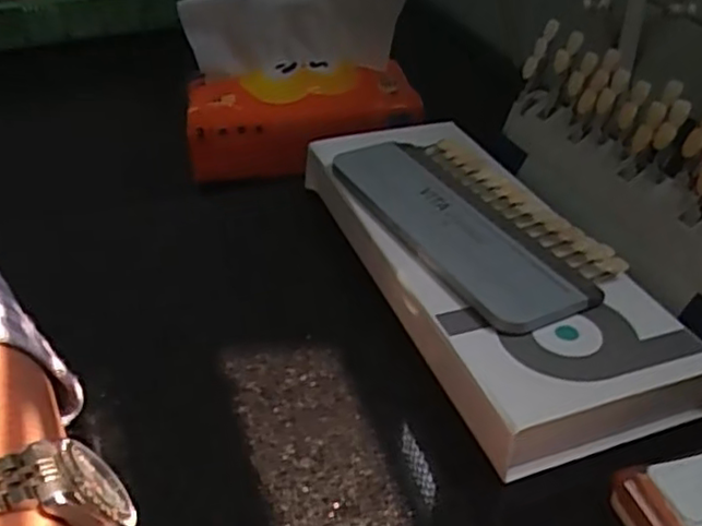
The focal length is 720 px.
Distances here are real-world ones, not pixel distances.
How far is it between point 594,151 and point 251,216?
19.0 cm

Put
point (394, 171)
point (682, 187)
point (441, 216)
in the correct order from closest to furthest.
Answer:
point (682, 187) < point (441, 216) < point (394, 171)

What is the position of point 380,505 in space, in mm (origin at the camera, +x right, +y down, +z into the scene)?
(10, 80, 235)

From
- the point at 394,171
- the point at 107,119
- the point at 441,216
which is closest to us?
the point at 441,216

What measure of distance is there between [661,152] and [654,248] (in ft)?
0.13

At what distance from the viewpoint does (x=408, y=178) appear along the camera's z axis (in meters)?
0.34

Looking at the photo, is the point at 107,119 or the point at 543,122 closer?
the point at 543,122

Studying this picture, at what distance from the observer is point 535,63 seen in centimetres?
37.0

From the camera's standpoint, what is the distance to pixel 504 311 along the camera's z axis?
26.8 cm

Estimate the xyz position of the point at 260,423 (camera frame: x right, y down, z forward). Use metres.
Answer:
(-0.033, 0.059, 0.264)

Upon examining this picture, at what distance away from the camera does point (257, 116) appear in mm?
525

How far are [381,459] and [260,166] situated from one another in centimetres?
33.0

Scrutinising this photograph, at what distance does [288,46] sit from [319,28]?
0.03m

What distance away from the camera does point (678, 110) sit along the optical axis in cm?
29.1

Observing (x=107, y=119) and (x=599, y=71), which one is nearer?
(x=599, y=71)

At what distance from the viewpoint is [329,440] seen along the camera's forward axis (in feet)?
0.84

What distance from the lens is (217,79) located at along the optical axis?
0.55 metres

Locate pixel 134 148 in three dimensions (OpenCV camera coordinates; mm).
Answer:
(-261, -138, 866)

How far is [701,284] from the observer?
27.4 centimetres

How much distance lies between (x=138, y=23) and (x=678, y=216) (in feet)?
2.29

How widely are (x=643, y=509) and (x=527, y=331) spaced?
0.07 m

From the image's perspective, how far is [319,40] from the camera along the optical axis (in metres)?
0.53

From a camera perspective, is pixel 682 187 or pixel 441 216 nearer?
pixel 682 187
